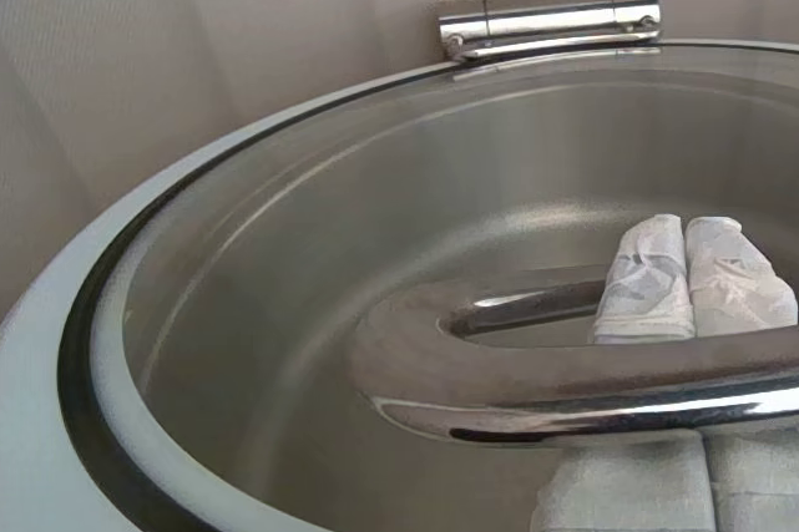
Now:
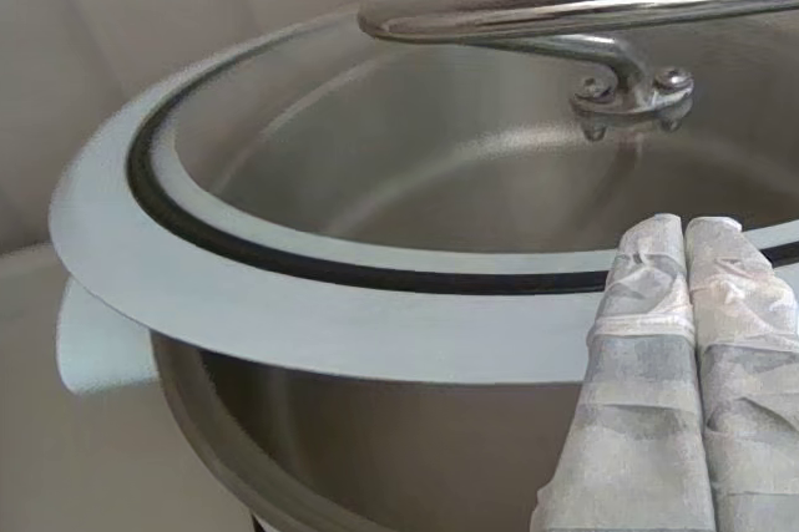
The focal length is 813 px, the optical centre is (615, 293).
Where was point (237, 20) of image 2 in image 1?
[212, 102]
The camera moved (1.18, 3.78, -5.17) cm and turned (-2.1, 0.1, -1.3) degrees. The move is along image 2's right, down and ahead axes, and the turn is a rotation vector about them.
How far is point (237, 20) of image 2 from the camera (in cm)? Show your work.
Same point in image 1: (212, 102)
Lens distortion: small
With the camera's turn undone = (212, 102) rotated by (2.1, -0.1, 1.3) degrees = (211, 61)
Shift in y = 61 - 20 = 41 px
Pixels from centre = 61 - 293 = -232 px
Depth = (focal length * move down - pixels from centre * move ahead) / shift = (813 * 3.78 - (-232) * (-5.17)) / 41 = (3073.14 - 1199.44) / 41 = 1873.7 / 41 = 45.7 cm
